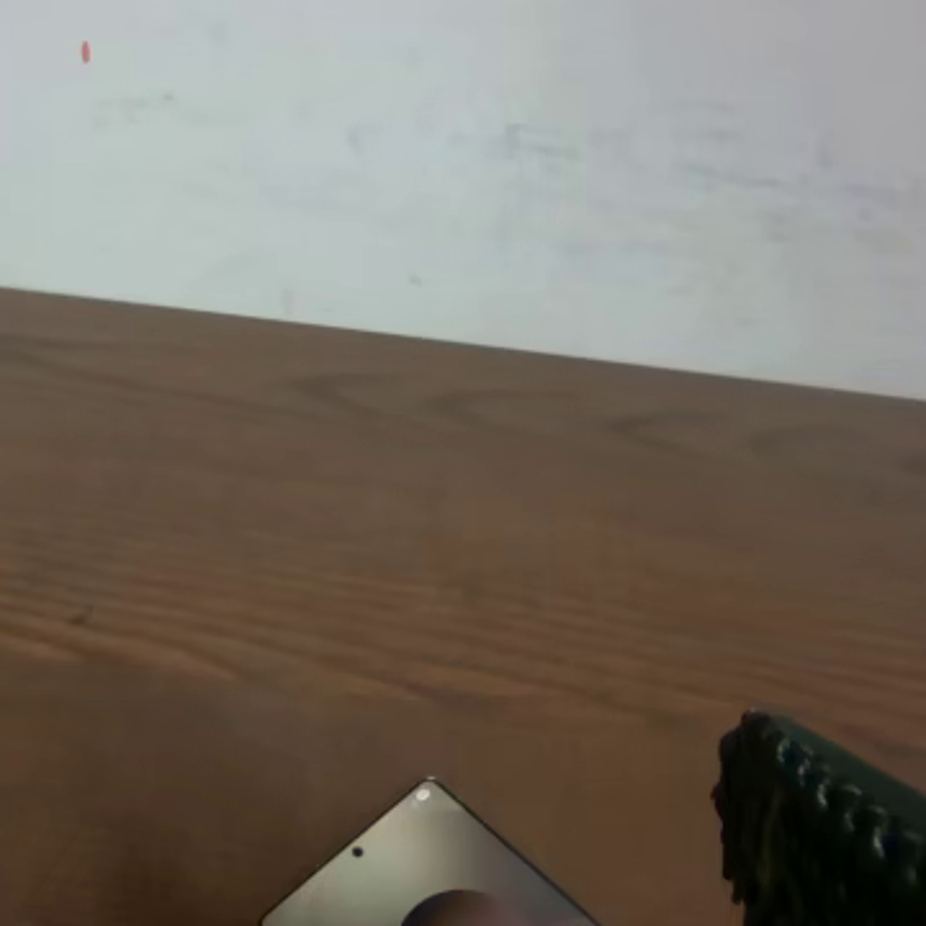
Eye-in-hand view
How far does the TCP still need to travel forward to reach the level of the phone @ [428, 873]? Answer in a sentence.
Along where the gripper points, the separation between its tips and the phone @ [428, 873] is 9.9 centimeters.
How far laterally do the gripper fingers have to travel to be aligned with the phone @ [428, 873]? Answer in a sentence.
The left/right gap between the gripper fingers and the phone @ [428, 873] measures 2.5 centimeters right.
